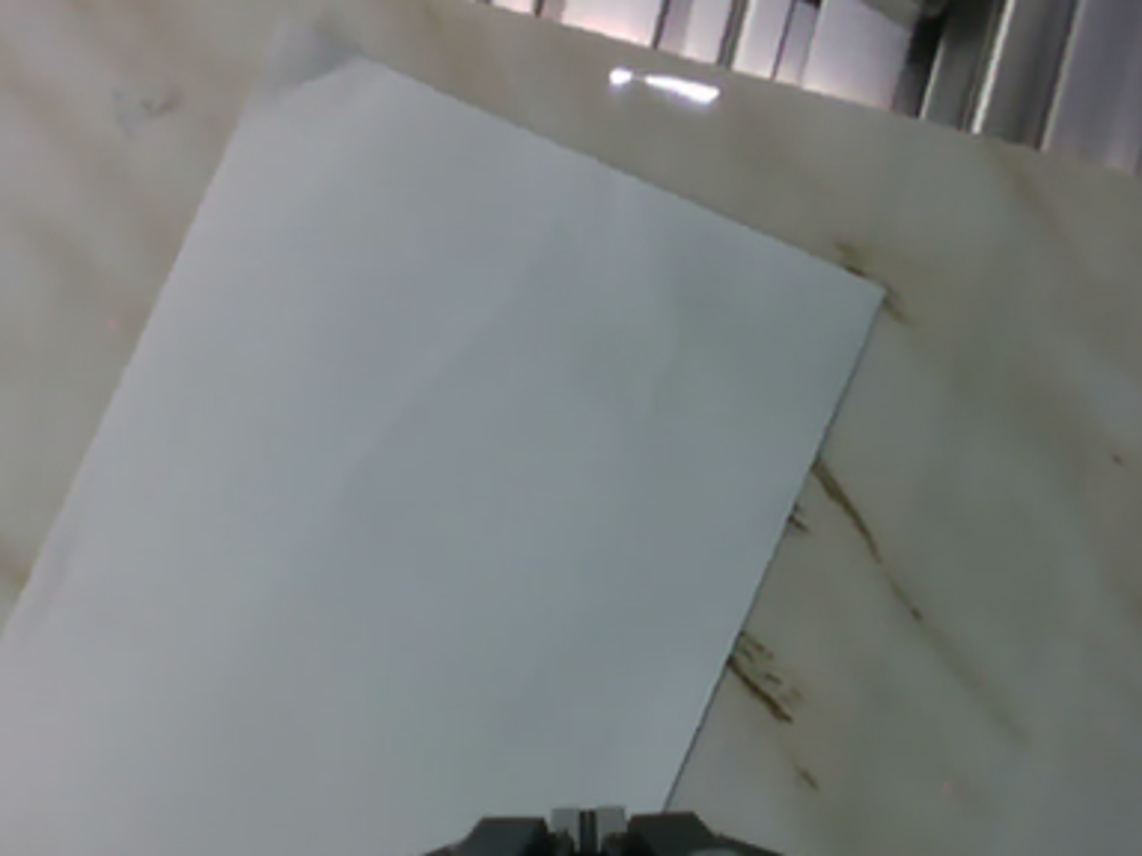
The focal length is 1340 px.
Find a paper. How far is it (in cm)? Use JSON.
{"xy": [376, 622], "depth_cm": 42.1}
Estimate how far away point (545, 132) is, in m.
0.421
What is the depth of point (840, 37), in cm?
42.3
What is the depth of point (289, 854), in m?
0.421
